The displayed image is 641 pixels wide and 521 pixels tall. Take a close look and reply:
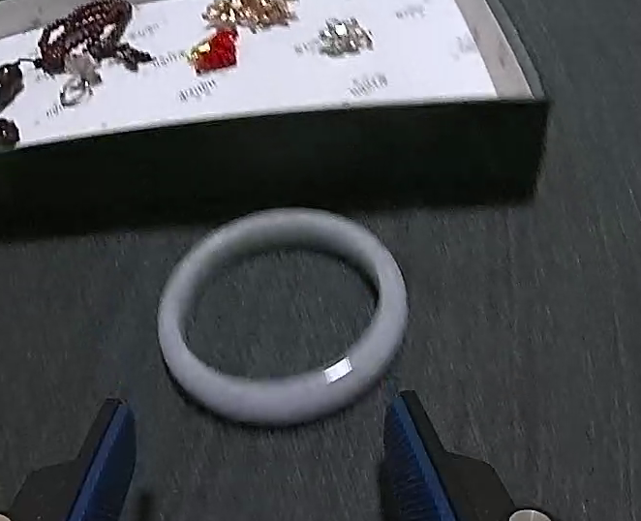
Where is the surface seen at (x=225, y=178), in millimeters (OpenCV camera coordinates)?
(-30, -26, 188)

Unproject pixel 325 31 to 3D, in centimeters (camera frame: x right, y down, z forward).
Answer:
(0.4, -11.1, 27.3)

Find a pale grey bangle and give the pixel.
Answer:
(283,333)

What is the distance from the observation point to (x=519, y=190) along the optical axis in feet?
0.620

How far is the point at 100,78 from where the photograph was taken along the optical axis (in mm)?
274

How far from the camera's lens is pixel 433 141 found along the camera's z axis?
176mm

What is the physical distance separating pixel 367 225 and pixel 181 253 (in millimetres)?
60

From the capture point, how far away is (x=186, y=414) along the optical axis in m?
0.147

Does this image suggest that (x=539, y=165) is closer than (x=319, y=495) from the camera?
No

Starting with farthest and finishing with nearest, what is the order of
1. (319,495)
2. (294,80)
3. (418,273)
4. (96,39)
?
(96,39)
(294,80)
(418,273)
(319,495)

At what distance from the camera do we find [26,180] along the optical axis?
188mm

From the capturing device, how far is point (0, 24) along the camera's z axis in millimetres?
343

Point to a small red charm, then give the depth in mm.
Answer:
(217, 49), 261 mm

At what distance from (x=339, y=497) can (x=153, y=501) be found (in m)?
0.045

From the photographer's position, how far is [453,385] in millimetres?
144

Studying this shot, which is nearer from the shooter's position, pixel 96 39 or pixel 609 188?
pixel 609 188

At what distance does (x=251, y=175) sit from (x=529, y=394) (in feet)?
0.351

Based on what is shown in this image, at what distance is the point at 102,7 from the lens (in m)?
0.324

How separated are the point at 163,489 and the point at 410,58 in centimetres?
20.1
